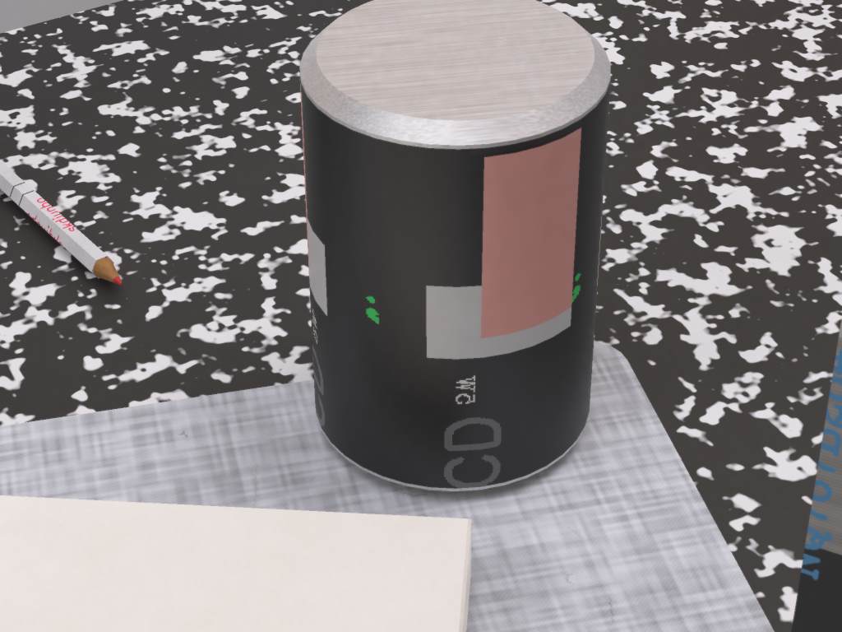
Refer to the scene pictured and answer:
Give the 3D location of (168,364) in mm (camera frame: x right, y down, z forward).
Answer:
(-71, 14, 527)

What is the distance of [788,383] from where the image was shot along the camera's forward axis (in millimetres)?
519

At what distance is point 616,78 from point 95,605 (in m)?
0.318

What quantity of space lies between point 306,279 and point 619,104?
0.485 ft

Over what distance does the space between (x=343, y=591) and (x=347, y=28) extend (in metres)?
0.135

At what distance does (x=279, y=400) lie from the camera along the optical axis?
1.673 feet

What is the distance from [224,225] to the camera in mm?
584

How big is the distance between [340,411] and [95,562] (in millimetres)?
79

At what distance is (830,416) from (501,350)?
177mm

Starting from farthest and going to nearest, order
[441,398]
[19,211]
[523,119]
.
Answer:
[19,211], [441,398], [523,119]

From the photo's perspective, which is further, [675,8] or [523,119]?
[675,8]

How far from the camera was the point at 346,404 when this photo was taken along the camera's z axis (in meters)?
0.472

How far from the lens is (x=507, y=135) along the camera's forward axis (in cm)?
41.5

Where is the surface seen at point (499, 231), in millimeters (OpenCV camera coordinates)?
(18, -19, 428)

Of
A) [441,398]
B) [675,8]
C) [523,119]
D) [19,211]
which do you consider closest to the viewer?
[523,119]

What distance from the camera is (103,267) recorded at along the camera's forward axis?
1.821 feet

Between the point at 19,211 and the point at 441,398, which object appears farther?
the point at 19,211

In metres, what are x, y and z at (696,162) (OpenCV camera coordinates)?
(0.091, -0.051, 0.614)

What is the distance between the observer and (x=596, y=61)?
437mm

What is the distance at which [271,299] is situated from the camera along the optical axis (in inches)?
21.74

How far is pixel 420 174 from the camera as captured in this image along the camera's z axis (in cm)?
41.9

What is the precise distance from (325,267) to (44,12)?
502mm
